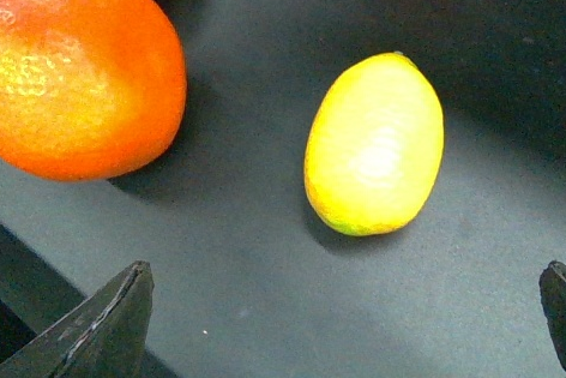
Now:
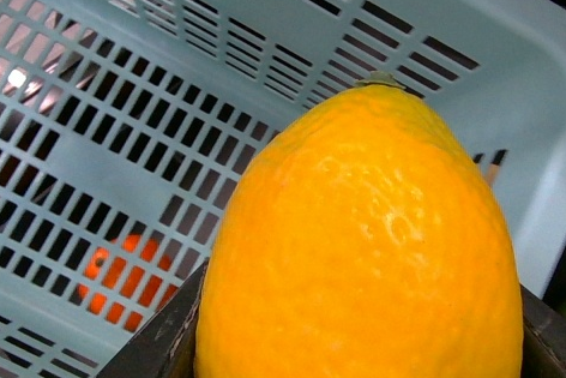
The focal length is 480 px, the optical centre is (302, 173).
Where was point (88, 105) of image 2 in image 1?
out of view
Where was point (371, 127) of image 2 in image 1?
moved
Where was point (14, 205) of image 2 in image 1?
out of view
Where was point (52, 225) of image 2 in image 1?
out of view
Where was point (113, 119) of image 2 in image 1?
out of view
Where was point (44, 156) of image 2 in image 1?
out of view
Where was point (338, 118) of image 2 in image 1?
moved
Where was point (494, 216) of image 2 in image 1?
moved
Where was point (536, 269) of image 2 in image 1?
out of view
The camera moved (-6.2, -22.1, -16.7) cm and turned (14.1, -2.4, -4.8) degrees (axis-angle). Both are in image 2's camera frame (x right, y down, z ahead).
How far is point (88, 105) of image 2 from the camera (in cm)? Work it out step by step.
Same point in image 1: out of view, so can't triangulate
Depth ~ 32.9 cm
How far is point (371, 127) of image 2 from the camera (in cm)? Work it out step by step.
Same point in image 1: it moved, so can't triangulate
Depth ~ 7.2 cm
